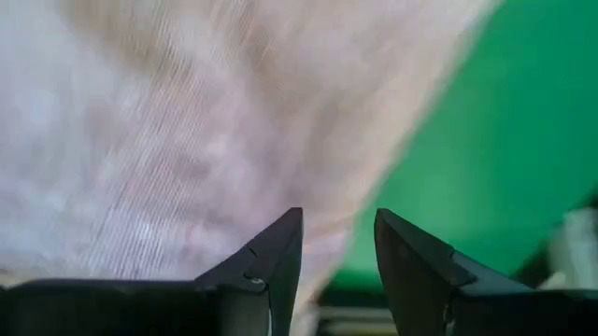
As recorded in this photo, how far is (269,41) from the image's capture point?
115mm

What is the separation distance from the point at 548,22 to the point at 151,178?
20.0 centimetres

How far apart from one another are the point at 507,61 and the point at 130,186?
18.9cm

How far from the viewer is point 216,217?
0.15m

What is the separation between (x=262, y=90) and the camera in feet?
0.40

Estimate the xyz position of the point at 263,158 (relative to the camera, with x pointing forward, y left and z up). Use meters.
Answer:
(0.138, 0.017, 0.006)

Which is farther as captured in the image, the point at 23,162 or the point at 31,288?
the point at 23,162

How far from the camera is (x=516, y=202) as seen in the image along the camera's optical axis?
0.701 ft

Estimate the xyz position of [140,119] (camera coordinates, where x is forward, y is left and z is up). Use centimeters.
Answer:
(11.5, 6.1, 2.0)

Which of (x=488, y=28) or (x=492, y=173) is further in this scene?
(x=492, y=173)

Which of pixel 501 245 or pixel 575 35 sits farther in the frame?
pixel 501 245

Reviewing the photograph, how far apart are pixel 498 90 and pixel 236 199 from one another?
147mm

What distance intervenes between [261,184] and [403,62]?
8.6 centimetres

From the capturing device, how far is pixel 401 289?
0.261 ft

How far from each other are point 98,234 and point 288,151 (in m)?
0.09

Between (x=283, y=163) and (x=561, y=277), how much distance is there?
0.865 ft

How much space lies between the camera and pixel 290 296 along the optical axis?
0.08 meters

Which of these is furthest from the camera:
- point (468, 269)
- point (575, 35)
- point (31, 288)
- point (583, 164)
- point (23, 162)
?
point (583, 164)

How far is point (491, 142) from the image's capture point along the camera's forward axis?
0.18m

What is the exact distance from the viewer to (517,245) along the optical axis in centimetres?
24.3

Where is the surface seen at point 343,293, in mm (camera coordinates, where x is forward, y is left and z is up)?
(205, -28, -83)

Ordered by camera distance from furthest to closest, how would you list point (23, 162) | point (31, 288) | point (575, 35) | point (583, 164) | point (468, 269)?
point (583, 164) → point (575, 35) → point (23, 162) → point (468, 269) → point (31, 288)

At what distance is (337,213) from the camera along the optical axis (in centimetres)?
16.8
